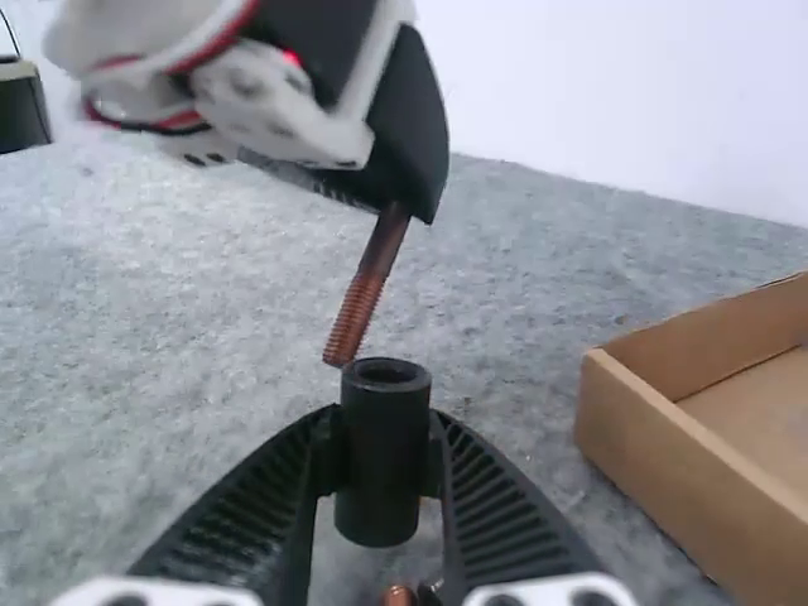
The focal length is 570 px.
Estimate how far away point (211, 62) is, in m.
0.090
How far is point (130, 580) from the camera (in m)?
0.071
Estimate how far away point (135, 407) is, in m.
0.219
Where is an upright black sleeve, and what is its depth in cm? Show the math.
Position in the image: (385, 445)
Edges: (379, 547), (388, 358)
Size in pixels = √((388 − 379)² + (547 − 358)²) = 189 px
True size ≈ 4.0 cm
Distance from the camera = focal length × true size / size in pixels = 570 × 4.0 / 189 = 12.1 cm
